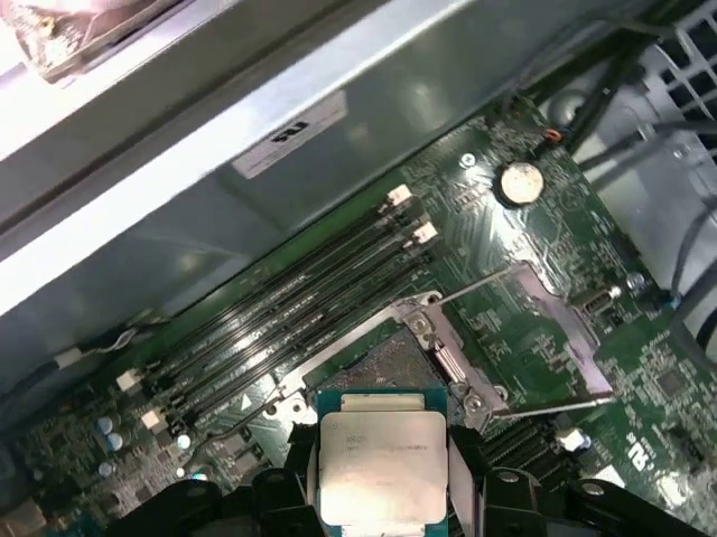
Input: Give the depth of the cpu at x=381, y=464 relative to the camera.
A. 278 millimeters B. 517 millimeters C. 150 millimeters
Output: C
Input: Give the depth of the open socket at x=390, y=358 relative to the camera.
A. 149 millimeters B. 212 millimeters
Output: B
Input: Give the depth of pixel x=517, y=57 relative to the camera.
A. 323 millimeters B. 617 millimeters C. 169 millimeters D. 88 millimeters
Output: C
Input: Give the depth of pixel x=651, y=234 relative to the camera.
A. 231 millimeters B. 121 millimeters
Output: A
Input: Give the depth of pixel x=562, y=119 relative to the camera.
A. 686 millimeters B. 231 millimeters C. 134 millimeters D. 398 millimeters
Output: B
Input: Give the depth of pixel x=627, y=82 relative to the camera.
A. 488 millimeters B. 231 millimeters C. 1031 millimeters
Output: B
